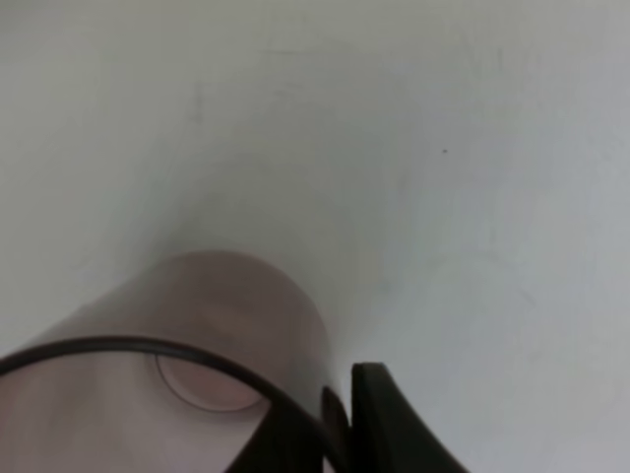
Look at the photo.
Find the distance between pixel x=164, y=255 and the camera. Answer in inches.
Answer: Roughly 6.9 in.
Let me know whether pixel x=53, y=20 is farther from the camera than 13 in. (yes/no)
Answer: No.
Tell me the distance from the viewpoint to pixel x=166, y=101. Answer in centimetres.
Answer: Pixel x=166, y=101 sits about 17.0 cm away.
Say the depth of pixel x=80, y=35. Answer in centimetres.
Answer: Approximately 17.0 cm.
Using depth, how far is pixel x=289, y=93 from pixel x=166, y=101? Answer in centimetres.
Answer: Straight line: 3.5 cm.
